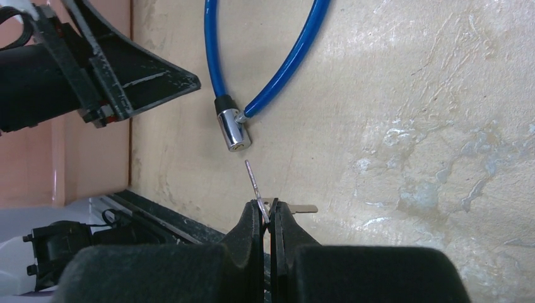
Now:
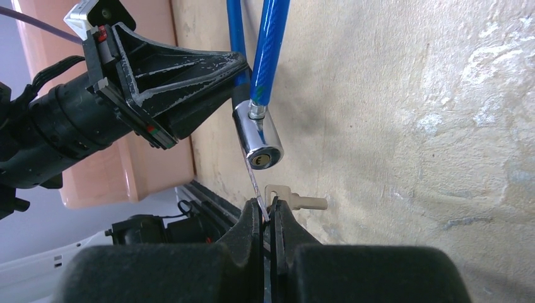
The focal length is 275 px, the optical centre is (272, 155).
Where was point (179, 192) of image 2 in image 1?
[96, 203]
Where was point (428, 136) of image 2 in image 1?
[362, 170]
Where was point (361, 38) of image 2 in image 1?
[327, 105]
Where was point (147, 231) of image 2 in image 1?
[75, 239]
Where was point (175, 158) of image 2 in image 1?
[112, 165]
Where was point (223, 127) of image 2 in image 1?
[182, 142]
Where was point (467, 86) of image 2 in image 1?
[384, 146]
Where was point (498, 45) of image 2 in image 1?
[400, 129]
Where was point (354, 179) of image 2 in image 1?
[310, 194]
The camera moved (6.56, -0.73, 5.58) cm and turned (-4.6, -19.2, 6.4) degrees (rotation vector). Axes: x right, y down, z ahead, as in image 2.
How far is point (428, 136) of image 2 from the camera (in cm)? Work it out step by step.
Same point in image 1: (362, 170)
Lens distortion: small
Corrected for the turn = (362, 170) rotated by (4.6, 19.2, -6.4) degrees = (482, 131)
Disparity in x = 482 - 428 = 54 px
Pixels from centre = 482 - 272 = 210 px
Depth = (focal length * move right - pixels from centre * move ahead) / disparity = (275 * 6.56 - 210 * 5.58) / 54 = (1804 - 1171.8) / 54 = 632.2 / 54 = 11.7 cm
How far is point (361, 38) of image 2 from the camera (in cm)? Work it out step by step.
Same point in image 1: (327, 105)
Lens distortion: small
Corrected for the turn = (327, 105) rotated by (4.6, 19.2, -6.4) degrees = (428, 61)
Disparity in x = 428 - 361 = 67 px
Pixels from centre = 428 - 272 = 156 px
Depth = (focal length * move right - pixels from centre * move ahead) / disparity = (275 * 6.56 - 156 * 5.58) / 67 = (1804 - 870.48) / 67 = 933.52 / 67 = 13.9 cm
